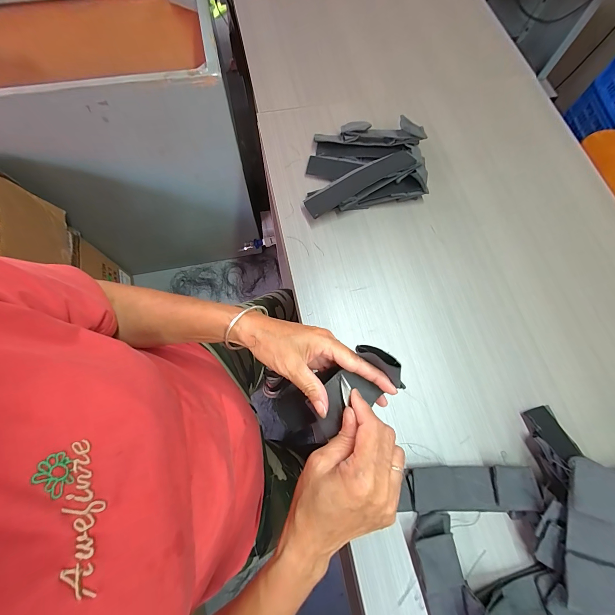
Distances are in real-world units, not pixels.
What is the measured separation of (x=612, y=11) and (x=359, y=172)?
5.814ft

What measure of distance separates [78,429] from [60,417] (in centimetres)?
1.3

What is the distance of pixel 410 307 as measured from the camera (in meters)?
0.438

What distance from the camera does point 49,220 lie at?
757mm

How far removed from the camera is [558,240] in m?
0.534

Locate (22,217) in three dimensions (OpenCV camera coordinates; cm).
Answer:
(-70.4, -22.1, 71.0)

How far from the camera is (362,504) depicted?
0.218 m

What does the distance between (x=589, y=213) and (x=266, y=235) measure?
0.884 m

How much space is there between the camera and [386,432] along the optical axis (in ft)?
0.824

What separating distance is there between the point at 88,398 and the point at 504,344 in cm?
49.4

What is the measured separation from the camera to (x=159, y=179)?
820mm

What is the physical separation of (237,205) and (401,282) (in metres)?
0.745

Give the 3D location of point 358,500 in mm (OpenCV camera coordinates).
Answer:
(39, 146, 217)

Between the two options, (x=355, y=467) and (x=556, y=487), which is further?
(x=556, y=487)

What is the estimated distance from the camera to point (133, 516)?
20.1cm

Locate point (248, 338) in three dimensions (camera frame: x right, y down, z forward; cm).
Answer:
(-5.8, 3.1, 28.3)

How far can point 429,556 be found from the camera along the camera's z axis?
320mm

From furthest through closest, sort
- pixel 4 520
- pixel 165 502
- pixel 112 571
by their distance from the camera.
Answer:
1. pixel 165 502
2. pixel 112 571
3. pixel 4 520

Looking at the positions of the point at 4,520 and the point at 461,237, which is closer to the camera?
the point at 4,520

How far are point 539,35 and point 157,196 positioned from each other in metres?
1.973

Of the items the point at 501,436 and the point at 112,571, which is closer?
the point at 112,571

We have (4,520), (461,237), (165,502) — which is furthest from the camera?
(461,237)

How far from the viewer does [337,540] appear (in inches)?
9.11
